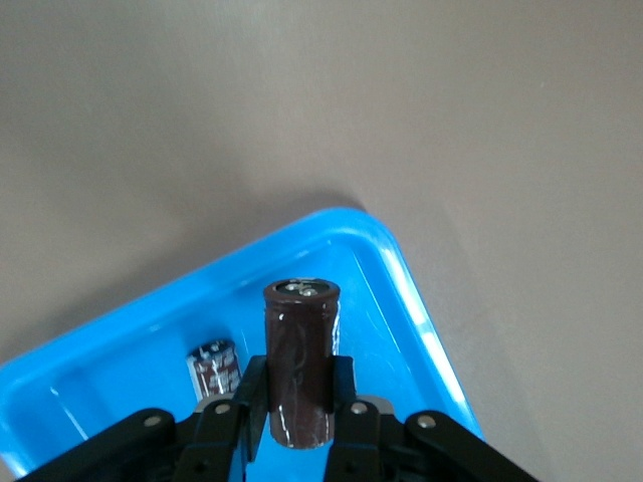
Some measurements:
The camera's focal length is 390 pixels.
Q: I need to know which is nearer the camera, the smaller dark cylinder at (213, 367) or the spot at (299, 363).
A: the spot at (299, 363)
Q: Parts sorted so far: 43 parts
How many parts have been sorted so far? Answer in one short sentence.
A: So far, 43 parts have been sorted.
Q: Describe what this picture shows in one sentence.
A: A black gripper is around a dark brown cylinder over a blue tray, with a smaller dark cylinder nearby in the tray.
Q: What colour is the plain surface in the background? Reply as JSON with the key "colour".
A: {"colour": "grey"}
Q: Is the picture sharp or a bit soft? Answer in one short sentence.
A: The picture is a bit soft and grainy.
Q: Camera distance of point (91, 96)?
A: 22.1 centimeters
